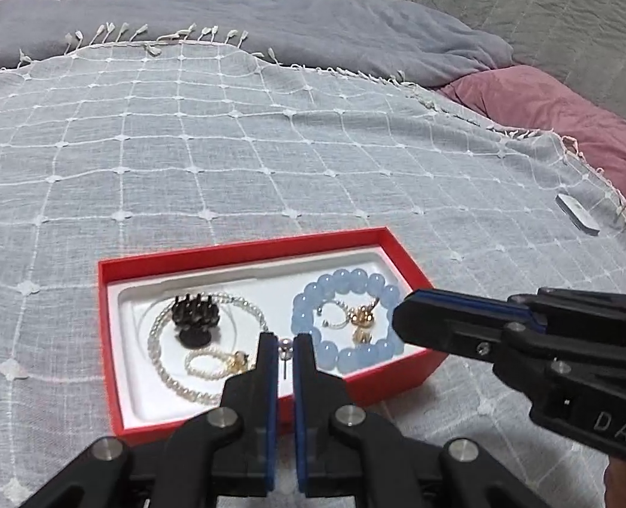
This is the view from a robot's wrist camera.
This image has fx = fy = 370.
1. Do you have the small white tag in sight? Write 1 for yes and 0 for no.
1
2. Work out how far the surface at (x=373, y=243) is from the camera's viewpoint. [cm] Leave out the unit.
24.2
3. Give the pixel coordinates of a pink pillow.
(x=556, y=115)
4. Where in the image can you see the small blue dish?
Not in the image
5. From where the camera sits, does the surface at (x=232, y=11) lie nearer than the grey checked blanket at (x=59, y=188)? Write 1 for yes and 0 for no.
0
6. From where the camera sits, does the red box at (x=238, y=254) lie nearer than the surface at (x=247, y=200)? Write 1 for yes and 0 for no.
1
7. What distance is there between the surface at (x=434, y=386) and the surface at (x=147, y=480)? [cm] Leave out the unit.
20.2
